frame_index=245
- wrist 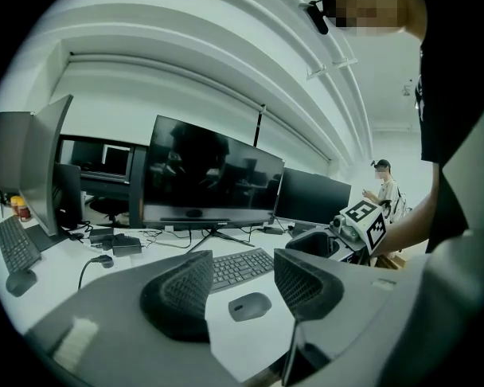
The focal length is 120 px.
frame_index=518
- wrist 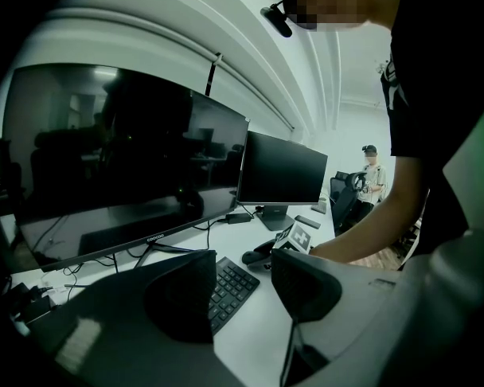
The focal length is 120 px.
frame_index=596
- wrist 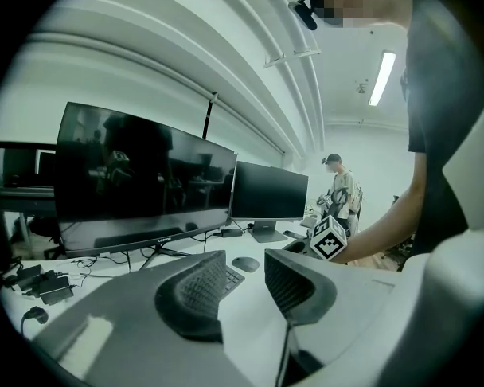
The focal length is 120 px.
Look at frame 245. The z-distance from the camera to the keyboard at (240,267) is 0.375 m.
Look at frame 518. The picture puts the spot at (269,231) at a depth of 0.568 m.
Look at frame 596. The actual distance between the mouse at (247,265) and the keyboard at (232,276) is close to 0.102 m.
